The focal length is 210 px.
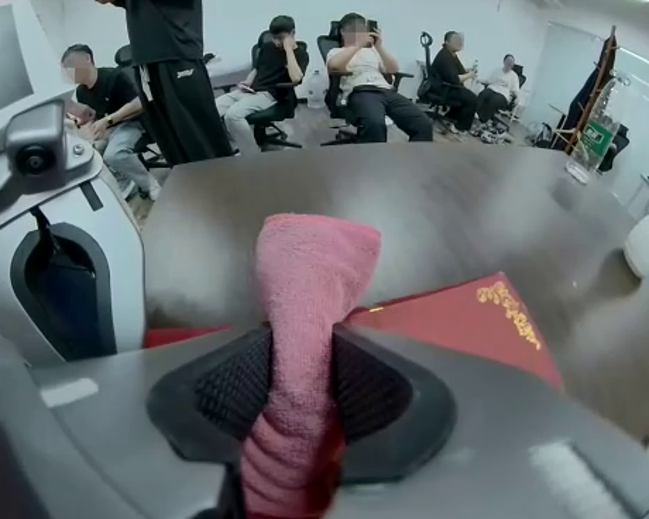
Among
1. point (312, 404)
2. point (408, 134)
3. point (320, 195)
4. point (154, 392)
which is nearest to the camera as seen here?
point (154, 392)

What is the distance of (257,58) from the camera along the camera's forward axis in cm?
115.7

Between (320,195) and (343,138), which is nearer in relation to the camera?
(320,195)

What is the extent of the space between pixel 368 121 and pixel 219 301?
129.8 centimetres

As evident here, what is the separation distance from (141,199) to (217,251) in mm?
1767

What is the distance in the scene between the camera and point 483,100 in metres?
2.164

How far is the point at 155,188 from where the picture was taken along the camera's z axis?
1.246m

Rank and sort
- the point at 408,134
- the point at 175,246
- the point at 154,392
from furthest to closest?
the point at 408,134, the point at 175,246, the point at 154,392

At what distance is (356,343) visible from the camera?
0.314ft

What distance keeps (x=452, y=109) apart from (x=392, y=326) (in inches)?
125.17

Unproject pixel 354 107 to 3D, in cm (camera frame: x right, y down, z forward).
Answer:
(21.7, -96.0, 114.8)

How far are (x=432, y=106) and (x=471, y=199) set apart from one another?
288.5 cm

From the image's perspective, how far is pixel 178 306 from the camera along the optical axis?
161mm

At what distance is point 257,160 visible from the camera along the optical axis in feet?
0.981

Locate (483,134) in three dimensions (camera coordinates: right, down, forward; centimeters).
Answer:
(214.8, -153.4, 217.4)

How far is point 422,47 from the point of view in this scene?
191.8 centimetres

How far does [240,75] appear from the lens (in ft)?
4.872

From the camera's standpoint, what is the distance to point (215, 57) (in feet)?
5.512

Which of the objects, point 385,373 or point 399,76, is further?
point 399,76

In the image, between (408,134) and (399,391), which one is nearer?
(399,391)

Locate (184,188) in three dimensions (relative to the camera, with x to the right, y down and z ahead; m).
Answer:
(-0.200, -0.097, 0.252)

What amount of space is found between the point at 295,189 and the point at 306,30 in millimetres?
2970

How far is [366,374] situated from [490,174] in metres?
0.416
